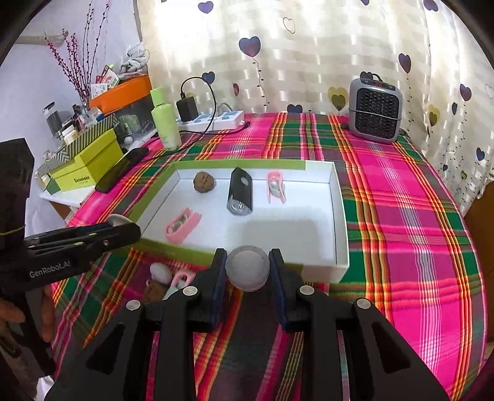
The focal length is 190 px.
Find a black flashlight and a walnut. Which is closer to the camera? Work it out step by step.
Black flashlight: pixel (240, 195), depth ≈ 21.9 cm
Walnut: pixel (155, 291), depth ≈ 14.8 cm
Depths: 14.8 < 21.9
Answer: walnut
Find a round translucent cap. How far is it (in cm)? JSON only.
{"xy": [246, 272], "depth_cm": 11.9}
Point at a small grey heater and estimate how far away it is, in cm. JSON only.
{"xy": [375, 111], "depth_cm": 27.6}
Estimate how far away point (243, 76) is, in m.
0.47
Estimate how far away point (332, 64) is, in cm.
37.1
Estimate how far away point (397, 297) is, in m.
0.12
